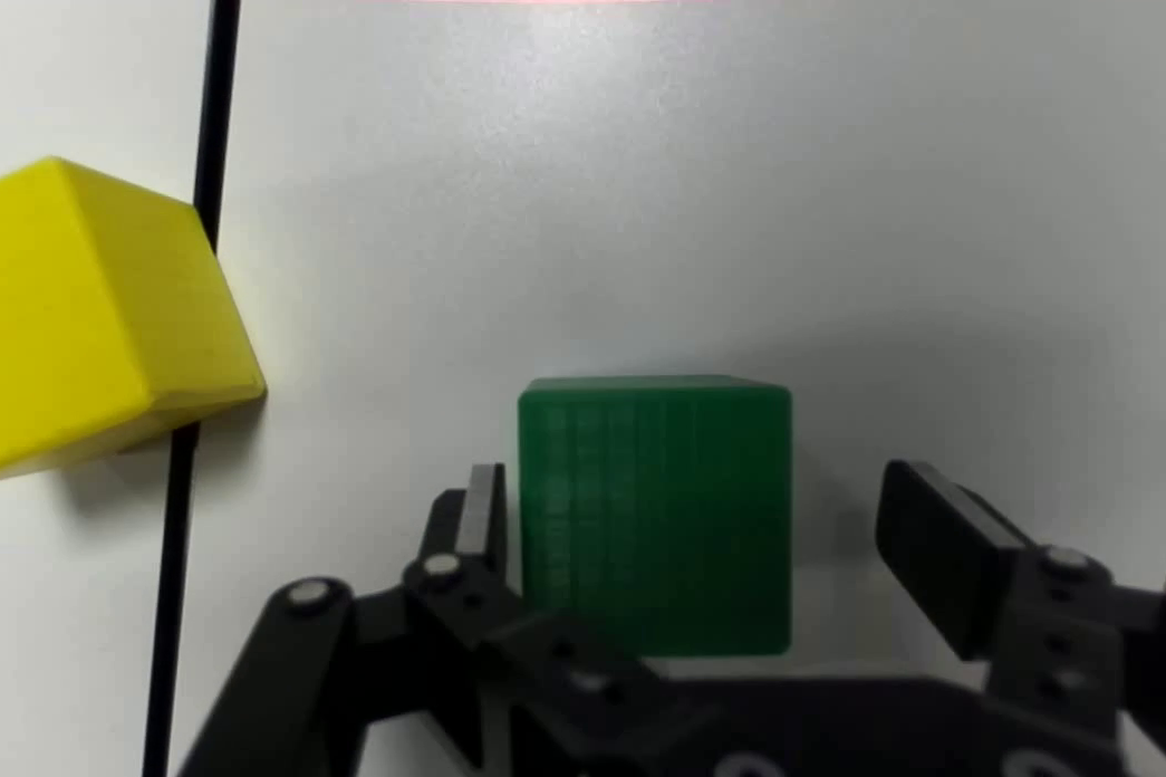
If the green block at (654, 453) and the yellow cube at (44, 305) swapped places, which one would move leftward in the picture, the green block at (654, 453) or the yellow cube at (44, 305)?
the green block

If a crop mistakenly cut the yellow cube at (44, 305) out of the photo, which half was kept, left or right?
right

